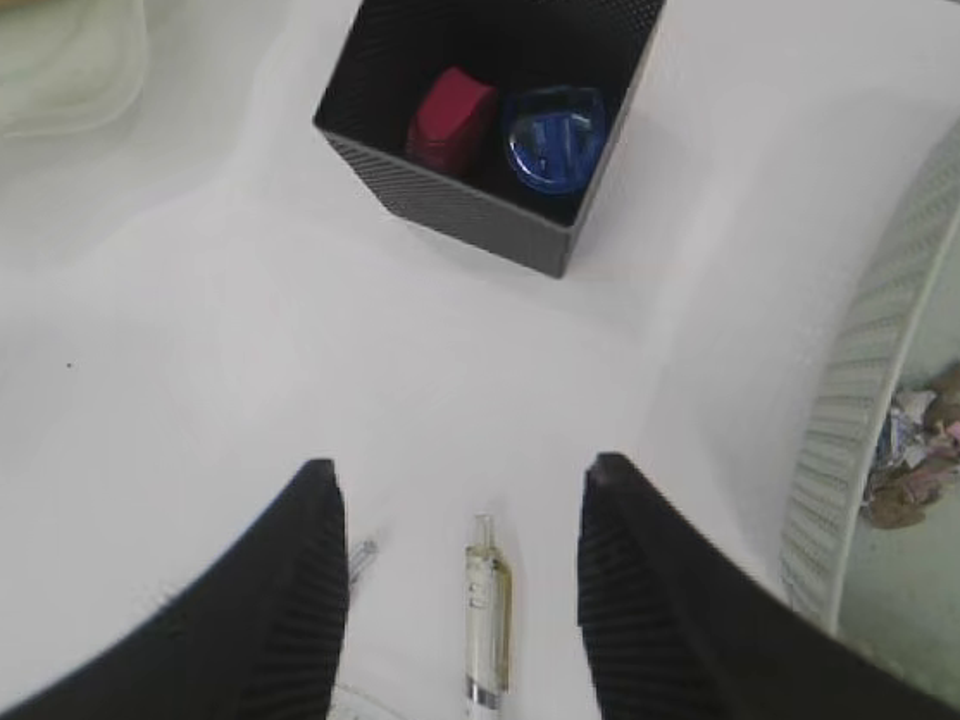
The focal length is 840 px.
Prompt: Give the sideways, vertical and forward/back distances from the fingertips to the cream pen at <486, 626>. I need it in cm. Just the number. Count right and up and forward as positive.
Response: 1.2, -15.4, 12.5

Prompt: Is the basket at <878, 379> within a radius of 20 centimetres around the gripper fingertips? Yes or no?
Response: Yes

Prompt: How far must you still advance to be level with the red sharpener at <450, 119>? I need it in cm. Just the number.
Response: 17.9

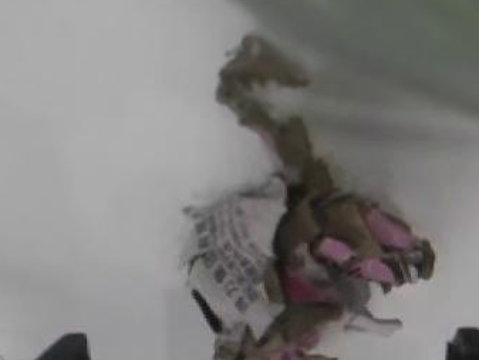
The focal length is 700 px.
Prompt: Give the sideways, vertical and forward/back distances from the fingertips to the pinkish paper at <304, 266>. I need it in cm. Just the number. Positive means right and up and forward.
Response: 0.8, 0.8, 1.4

